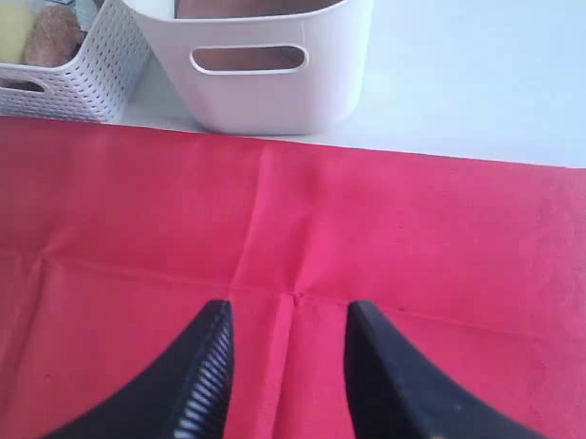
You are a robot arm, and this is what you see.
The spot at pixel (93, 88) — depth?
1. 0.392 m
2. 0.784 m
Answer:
1
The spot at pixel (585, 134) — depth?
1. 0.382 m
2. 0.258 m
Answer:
1
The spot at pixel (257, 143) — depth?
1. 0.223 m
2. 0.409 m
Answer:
2
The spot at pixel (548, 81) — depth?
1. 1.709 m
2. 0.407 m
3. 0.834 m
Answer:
2
